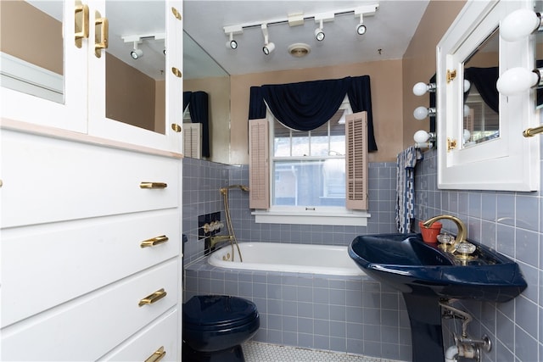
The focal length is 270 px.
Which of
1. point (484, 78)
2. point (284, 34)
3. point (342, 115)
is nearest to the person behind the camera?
point (484, 78)

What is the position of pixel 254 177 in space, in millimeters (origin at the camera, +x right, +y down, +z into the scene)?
(-197, -38, 3037)

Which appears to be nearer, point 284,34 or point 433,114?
point 433,114

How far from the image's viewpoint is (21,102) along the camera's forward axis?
0.60 m

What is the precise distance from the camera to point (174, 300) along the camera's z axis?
1142 millimetres

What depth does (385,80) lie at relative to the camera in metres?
2.87

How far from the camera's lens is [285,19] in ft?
7.12

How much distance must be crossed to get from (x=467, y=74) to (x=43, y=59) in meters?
1.76

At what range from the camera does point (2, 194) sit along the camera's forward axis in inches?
21.8

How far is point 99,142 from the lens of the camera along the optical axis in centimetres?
77

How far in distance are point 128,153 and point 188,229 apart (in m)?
1.51

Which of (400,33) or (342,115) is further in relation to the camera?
(342,115)

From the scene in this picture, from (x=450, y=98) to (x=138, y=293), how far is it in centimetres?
184

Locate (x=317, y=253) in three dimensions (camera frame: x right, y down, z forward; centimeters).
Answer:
(49, 77, 284)

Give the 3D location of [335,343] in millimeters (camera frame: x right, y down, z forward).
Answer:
(453, 1152, 1896)

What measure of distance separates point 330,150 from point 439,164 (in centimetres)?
149

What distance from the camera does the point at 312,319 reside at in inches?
76.1

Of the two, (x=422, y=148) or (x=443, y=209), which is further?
(x=422, y=148)

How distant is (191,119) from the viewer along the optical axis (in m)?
2.64

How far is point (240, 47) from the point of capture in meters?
2.63

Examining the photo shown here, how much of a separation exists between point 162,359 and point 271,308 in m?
1.07

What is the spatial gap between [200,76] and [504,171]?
2612 millimetres

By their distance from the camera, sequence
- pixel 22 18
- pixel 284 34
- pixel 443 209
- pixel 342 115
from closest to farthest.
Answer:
pixel 22 18, pixel 443 209, pixel 284 34, pixel 342 115
